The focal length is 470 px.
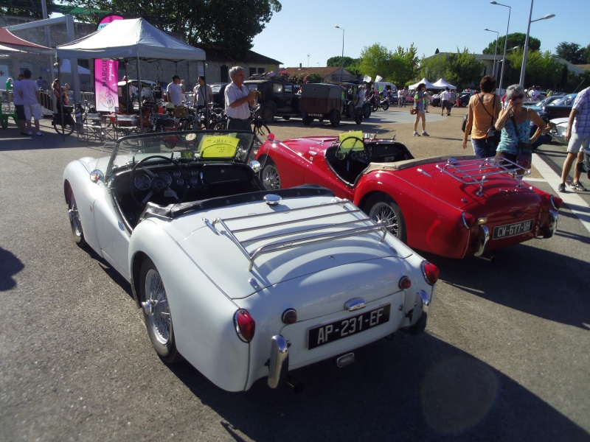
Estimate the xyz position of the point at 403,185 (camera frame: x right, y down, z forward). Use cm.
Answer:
(106, -35, 457)

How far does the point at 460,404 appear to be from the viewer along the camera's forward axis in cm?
268

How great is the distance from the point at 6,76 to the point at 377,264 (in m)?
27.8

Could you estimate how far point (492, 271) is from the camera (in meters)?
4.64

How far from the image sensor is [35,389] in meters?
2.70

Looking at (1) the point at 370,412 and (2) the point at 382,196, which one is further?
(2) the point at 382,196

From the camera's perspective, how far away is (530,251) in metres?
5.24

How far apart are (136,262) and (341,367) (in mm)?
1522

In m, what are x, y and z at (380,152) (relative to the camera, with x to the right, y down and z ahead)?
(1.12, -0.91, 6.14)

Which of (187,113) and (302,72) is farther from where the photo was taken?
(302,72)

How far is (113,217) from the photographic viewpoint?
3.64 metres

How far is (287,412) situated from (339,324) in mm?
583

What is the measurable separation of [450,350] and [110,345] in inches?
91.7

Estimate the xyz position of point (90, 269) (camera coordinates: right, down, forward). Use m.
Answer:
(-1.91, 0.45, 4.37)

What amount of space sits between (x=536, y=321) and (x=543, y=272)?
1.17 metres

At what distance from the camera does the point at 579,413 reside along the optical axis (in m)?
2.63

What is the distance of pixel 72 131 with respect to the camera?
1426cm

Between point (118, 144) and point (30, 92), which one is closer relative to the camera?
point (118, 144)

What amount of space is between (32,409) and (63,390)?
0.61 feet

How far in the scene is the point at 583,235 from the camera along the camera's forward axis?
19.0 feet

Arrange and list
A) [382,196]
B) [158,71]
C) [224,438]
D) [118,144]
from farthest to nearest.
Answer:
[158,71]
[382,196]
[118,144]
[224,438]

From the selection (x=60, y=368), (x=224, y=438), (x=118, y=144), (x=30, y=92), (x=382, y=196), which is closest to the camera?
(x=224, y=438)

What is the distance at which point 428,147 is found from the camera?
42.9 feet
